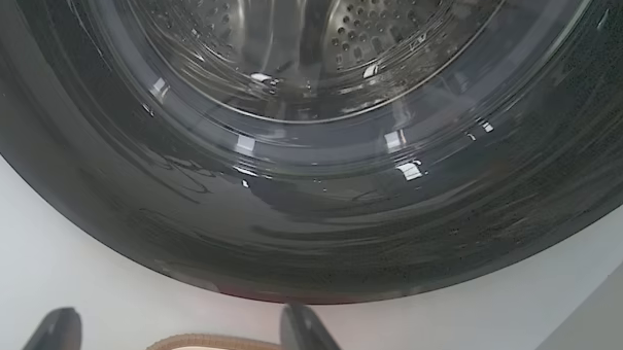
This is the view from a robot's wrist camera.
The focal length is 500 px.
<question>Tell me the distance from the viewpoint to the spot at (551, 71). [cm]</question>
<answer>Roughly 38.0 centimetres.</answer>
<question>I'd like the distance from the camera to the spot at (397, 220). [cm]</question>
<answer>Roughly 39.6 centimetres.</answer>
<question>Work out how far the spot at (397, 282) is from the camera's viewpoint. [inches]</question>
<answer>Roughly 15.6 inches.</answer>
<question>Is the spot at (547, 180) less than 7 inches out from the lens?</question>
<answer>No.</answer>
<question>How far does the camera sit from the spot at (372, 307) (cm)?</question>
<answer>Roughly 45.6 centimetres.</answer>
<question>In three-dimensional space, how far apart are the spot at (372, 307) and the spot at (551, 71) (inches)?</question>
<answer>Roughly 8.6 inches.</answer>
